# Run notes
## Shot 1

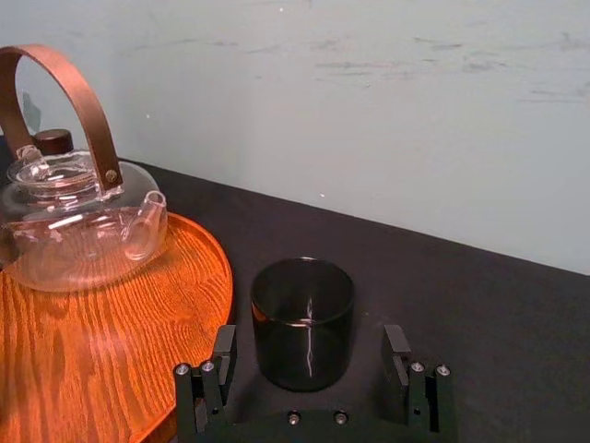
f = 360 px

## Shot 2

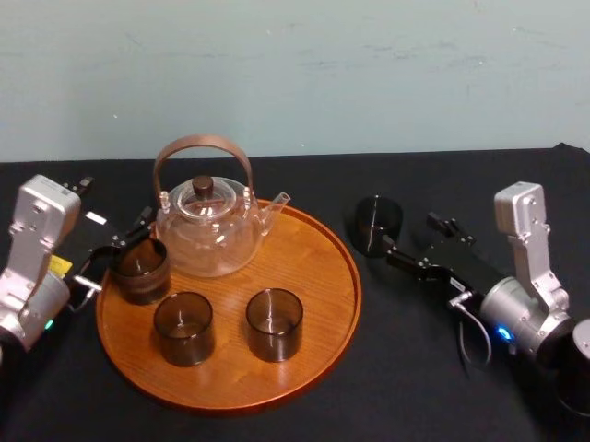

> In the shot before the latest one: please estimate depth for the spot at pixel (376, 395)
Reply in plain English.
The spot at pixel (376, 395) appears at a camera distance of 22.1 cm.
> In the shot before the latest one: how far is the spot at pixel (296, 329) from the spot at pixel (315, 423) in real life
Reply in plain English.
Measured in 3D, the distance from the spot at pixel (315, 423) to the spot at pixel (296, 329) is 7.1 cm.
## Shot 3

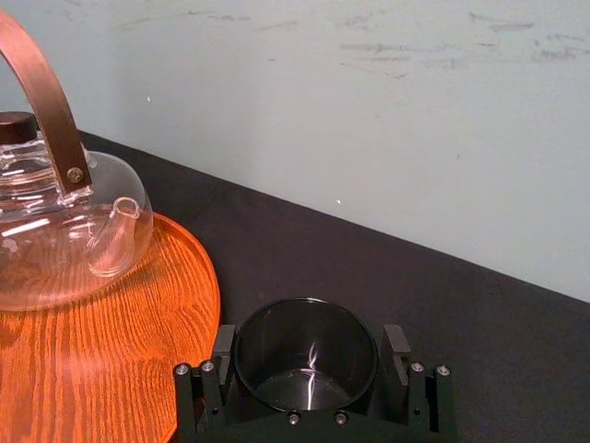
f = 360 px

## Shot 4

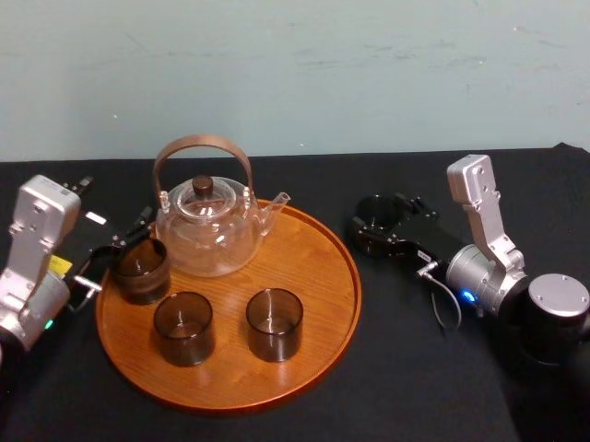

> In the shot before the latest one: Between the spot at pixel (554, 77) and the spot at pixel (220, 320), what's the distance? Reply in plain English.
As the crow flies, the spot at pixel (554, 77) to the spot at pixel (220, 320) is 27.0 cm.
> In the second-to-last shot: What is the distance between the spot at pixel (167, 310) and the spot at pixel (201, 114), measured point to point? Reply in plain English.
The real-world distance between the spot at pixel (167, 310) and the spot at pixel (201, 114) is approximately 26.8 cm.
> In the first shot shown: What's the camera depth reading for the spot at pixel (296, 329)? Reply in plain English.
The distance between the lens and the spot at pixel (296, 329) is 19.4 cm.
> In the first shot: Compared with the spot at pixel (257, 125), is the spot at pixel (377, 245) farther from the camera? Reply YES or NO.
NO
